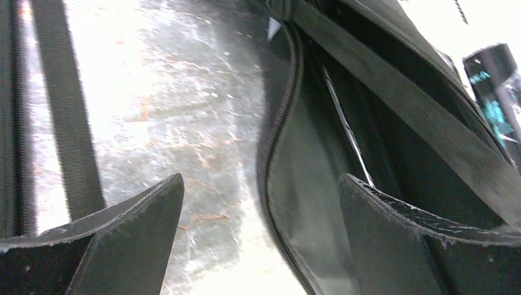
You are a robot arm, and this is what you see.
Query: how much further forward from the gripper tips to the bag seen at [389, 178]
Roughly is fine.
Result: Approximately 6 cm.
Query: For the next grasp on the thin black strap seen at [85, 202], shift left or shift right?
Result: Left.
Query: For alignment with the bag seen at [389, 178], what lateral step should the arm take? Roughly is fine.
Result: Right by 13 cm.
